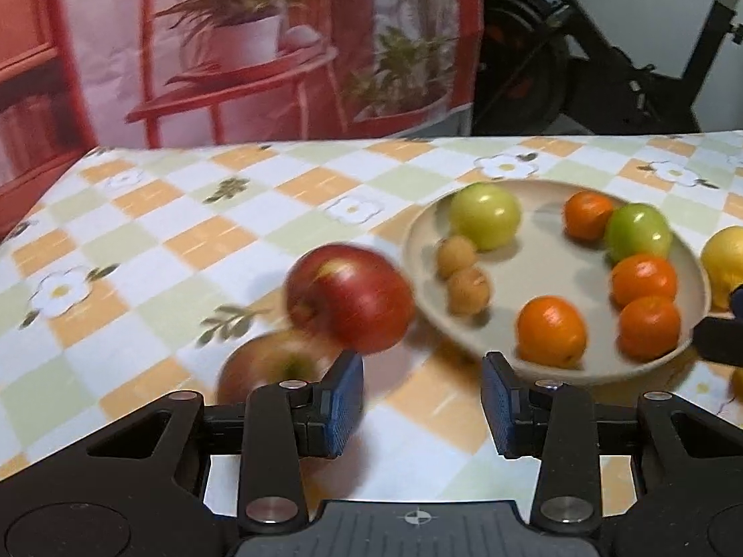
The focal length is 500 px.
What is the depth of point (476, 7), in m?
1.258
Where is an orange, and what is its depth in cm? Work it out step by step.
Position in the image: (549, 328)
Edge pixels: (546, 365), (557, 296)
Span in pixels = √((557 − 546)² + (365 − 296)²) = 70 px
Real span ≈ 3.6 cm
Distance = focal length × real span ÷ span in pixels = 500 × 3.6 ÷ 70 = 25.7 cm
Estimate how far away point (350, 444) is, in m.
0.224
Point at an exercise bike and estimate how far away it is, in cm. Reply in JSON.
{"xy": [530, 80], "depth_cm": 138.0}
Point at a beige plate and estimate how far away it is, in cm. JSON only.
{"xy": [542, 261], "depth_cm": 33.9}
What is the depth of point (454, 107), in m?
1.381
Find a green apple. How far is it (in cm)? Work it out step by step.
Position in the image: (486, 213)
Edge pixels: (455, 193), (514, 236)
Span in pixels = √((514 − 455)² + (236 − 193)²) = 73 px
Real span ≈ 4.9 cm
Distance = focal length × real span ÷ span in pixels = 500 × 4.9 ÷ 73 = 33.6 cm
